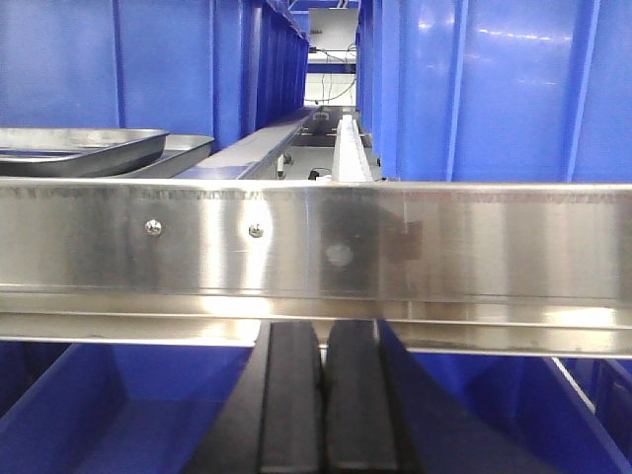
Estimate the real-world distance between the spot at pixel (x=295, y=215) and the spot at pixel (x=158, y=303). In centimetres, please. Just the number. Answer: 10.5
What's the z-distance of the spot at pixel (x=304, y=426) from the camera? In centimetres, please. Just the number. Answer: 7.7
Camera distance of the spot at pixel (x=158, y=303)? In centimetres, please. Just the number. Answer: 27.7
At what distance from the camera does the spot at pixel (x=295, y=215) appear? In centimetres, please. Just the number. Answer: 22.9
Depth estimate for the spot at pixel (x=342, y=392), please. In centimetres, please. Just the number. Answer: 8.6
